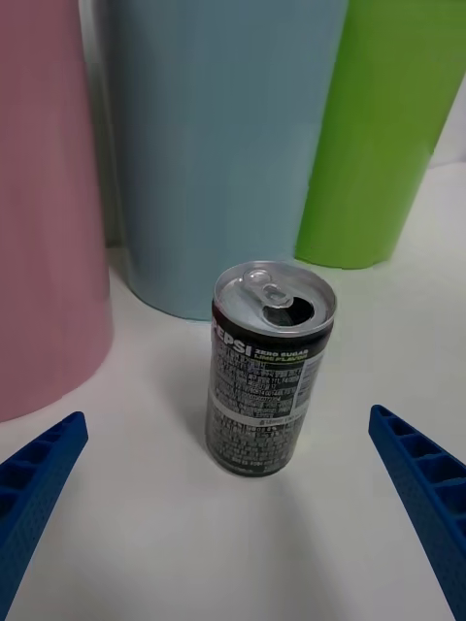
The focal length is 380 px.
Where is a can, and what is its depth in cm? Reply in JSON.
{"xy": [269, 366], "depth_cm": 15.2}
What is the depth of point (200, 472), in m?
0.203
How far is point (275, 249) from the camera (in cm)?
28.9
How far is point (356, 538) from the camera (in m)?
0.178
